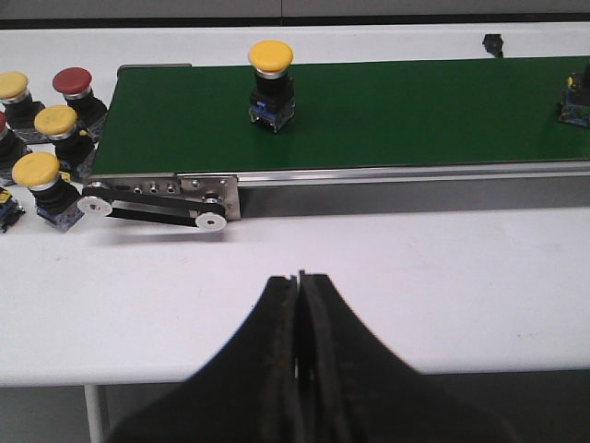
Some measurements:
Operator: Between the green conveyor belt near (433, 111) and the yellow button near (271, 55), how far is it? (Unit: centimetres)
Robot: Looks like 17.2 centimetres.
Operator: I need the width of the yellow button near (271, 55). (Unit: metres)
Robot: Close to 0.036 metres.
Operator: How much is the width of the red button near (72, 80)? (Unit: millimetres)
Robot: 37 millimetres, roughly.
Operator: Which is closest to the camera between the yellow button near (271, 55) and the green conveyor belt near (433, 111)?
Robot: The yellow button is closest.
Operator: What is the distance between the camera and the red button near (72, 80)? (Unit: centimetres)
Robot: 46.3 centimetres.
